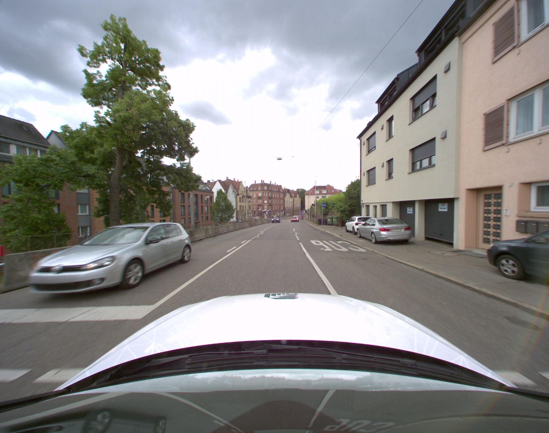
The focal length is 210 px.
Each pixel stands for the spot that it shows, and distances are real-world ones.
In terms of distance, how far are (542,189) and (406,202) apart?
740 cm

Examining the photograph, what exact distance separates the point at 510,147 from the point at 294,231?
51.6 ft

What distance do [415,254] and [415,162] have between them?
692 centimetres

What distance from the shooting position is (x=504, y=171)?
22.5ft

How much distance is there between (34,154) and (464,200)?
63.0 feet

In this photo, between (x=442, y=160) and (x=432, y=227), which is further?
(x=432, y=227)

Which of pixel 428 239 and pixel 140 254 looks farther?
pixel 428 239

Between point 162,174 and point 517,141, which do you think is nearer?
point 517,141

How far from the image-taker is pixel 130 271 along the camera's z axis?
15.4 ft

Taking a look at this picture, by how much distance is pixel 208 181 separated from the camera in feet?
247

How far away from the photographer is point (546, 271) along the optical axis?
420cm

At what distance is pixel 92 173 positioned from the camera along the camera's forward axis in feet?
35.2

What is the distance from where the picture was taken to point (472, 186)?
8180 millimetres

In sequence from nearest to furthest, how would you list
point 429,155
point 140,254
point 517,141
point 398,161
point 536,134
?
point 140,254 < point 536,134 < point 517,141 < point 429,155 < point 398,161

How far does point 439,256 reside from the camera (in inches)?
284

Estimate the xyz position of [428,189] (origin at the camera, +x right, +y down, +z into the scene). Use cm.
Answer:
(761, -131, 1039)

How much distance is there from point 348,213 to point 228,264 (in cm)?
2000

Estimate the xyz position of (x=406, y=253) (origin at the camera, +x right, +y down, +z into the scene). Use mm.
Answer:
(5088, 1487, 8131)

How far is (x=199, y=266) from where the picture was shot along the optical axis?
20.8 ft

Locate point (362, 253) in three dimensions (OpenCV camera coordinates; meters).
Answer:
(3.54, 1.57, 8.61)

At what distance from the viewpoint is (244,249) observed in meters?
9.46

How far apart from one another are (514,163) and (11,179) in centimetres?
1887

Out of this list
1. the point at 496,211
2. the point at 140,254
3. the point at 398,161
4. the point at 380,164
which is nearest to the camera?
the point at 140,254
